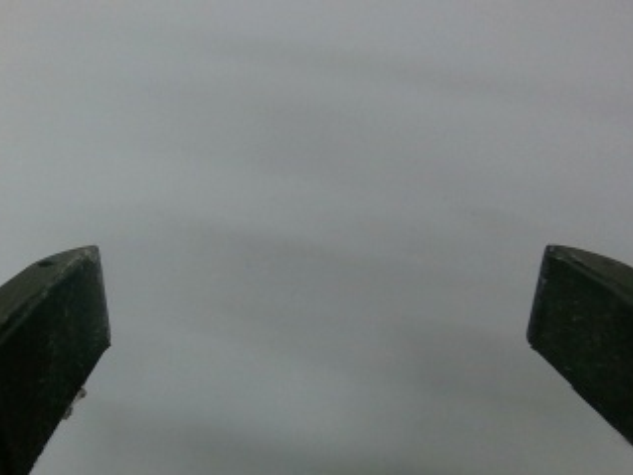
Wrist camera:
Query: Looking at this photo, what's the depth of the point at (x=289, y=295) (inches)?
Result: Approximately 5 in
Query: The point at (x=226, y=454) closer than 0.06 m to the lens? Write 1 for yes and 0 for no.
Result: 0
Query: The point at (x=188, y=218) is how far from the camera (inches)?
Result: Approximately 5 in
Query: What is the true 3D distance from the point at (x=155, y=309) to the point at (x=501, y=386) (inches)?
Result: Approximately 4 in
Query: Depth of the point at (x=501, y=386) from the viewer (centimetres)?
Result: Approximately 12 cm
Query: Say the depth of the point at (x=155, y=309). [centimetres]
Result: Approximately 12 cm
